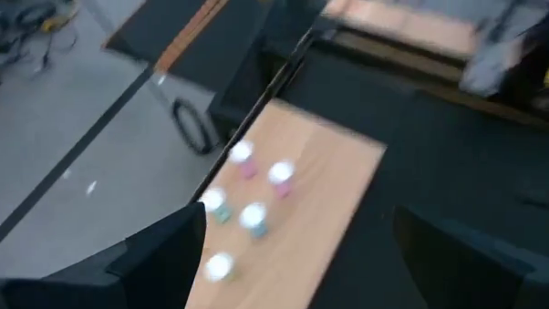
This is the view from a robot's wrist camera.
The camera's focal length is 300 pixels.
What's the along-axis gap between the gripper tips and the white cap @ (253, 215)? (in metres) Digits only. 0.209
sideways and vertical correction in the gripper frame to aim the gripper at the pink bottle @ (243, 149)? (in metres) left 0.047, down 0.055
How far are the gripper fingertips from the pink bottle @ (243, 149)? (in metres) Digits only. 0.282
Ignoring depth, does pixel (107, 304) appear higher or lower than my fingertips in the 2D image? lower
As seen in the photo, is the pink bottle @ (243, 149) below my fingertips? no
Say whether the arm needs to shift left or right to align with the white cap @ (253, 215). left
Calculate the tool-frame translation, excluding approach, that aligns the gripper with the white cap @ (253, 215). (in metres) left 0.031, down 0.115
